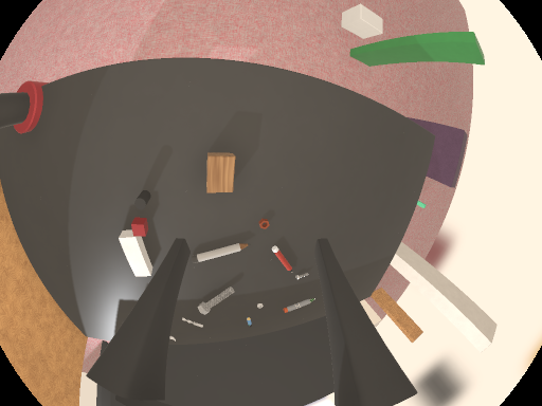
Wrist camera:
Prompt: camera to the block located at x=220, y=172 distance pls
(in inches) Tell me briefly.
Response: 9.9 in or so.

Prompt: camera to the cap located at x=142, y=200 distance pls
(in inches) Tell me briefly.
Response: 8.8 in or so.

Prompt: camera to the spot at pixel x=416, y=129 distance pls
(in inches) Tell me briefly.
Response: 15.2 in or so.

